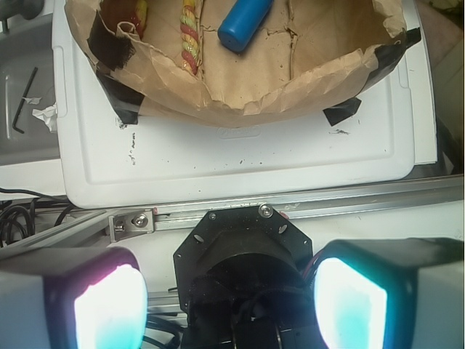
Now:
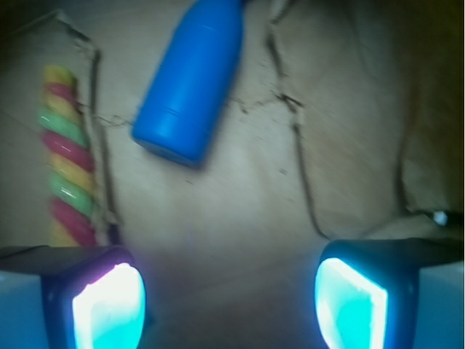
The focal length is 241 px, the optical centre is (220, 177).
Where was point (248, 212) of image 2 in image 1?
[260, 80]
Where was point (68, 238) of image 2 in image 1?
[188, 68]
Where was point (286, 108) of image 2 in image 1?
[289, 36]
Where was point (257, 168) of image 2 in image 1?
[269, 61]
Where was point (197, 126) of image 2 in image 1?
[246, 32]
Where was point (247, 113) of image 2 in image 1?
[269, 35]
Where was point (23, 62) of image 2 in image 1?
out of view
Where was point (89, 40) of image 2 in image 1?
out of view
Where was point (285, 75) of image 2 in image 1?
[291, 19]
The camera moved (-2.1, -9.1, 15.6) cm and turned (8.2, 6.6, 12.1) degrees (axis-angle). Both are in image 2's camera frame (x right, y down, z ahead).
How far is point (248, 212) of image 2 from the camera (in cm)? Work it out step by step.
Same point in image 1: (260, 80)
Lens distortion: small
With the camera's turn undone = (260, 80) rotated by (-8.2, -6.6, -12.1) degrees = (214, 116)
Disparity in y = 116 − 212 = -96 px
Pixels from centre = 116 − 177 = -61 px
Depth = (focal length × move down − pixels from centre × move ahead) / disparity = (241 × (-9.1) − (-61) × 15.6) / (-96) = (-2193.1 − (-951.6)) / (-96) = -1241.5 / (-96) = 12.9 cm
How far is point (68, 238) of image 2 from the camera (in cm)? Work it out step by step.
Same point in image 1: (188, 68)
Lens distortion: too large to triangulate
Estimated depth ≈ 9.3 cm
